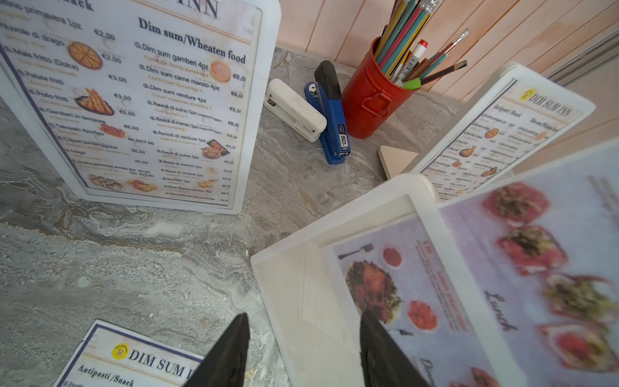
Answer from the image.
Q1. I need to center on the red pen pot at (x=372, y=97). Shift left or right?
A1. Pretty sure it's right.

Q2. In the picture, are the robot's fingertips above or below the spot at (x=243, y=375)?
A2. The robot's fingertips appear above the spot at (x=243, y=375) in the picture.

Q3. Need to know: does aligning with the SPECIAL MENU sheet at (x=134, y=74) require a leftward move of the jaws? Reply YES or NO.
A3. YES

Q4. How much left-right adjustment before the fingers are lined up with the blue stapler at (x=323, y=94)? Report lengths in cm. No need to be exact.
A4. Something like 3 centimeters to the right.

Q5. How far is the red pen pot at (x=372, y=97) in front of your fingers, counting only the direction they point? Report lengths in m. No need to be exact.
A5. Something like 0.28 meters.

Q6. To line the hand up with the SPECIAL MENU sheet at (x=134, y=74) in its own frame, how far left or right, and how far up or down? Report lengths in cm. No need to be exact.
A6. Go 11 centimeters to the left and 9 centimeters up.

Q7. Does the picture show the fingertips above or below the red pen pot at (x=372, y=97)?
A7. In the picture, the fingertips are below the red pen pot at (x=372, y=97).

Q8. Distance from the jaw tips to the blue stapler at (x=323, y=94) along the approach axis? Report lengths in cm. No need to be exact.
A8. 31 centimeters more.

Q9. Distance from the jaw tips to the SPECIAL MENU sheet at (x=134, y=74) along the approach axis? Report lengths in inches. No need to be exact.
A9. Around 4 inches forward.

